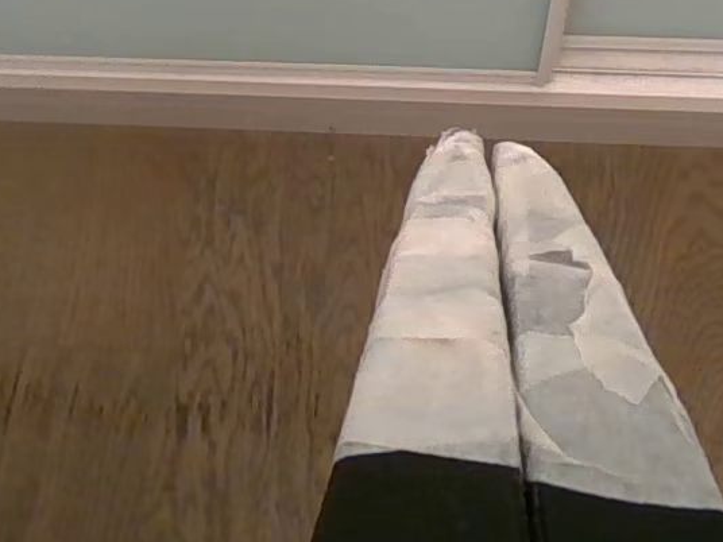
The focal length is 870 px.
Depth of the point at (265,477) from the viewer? 699 mm
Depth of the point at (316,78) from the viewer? 758 mm
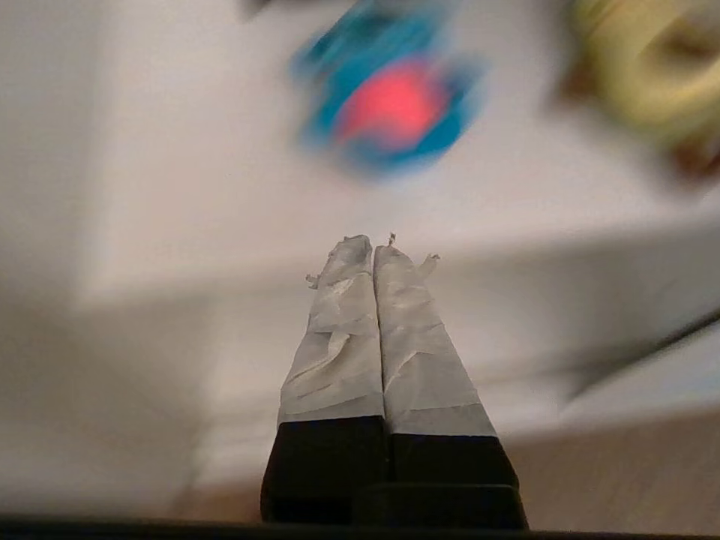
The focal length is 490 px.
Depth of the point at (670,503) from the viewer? 835 mm
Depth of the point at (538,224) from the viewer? 453 mm
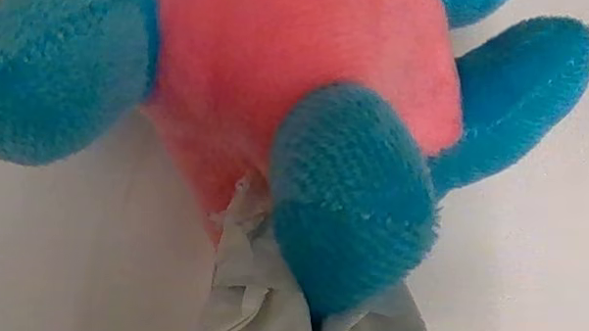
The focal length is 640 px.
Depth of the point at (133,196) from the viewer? 190 mm
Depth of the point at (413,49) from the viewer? 136 mm
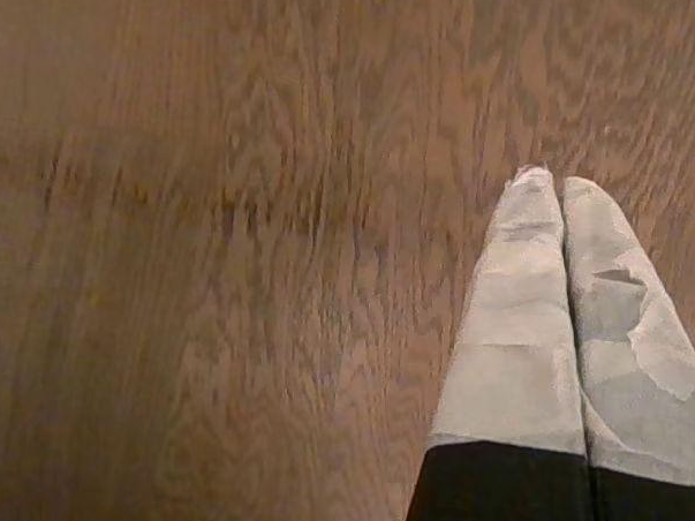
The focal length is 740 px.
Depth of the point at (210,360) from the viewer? 620 mm
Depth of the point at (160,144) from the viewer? 633 mm
